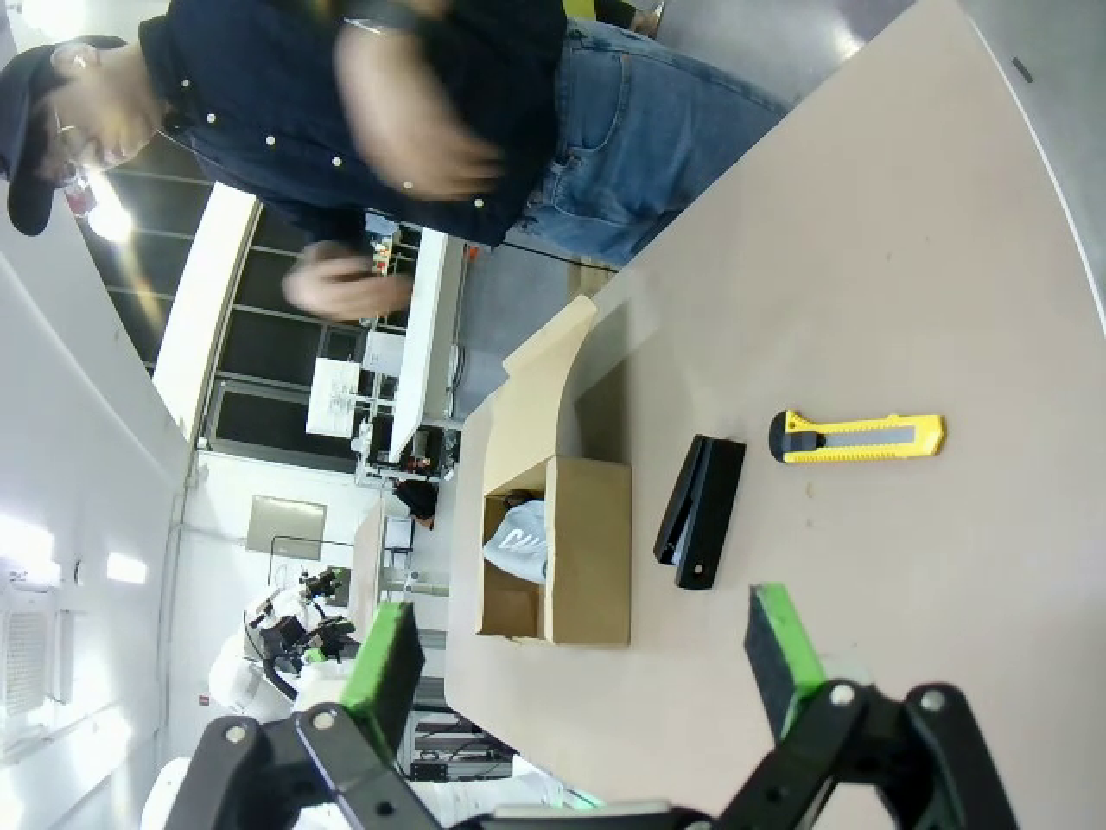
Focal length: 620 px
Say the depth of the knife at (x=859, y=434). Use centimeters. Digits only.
36.0

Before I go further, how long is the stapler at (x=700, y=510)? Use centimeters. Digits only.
11.9

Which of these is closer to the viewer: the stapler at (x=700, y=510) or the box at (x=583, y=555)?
stapler

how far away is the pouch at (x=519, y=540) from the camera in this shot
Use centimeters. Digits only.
73.0

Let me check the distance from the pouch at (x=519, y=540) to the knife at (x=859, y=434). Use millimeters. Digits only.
455

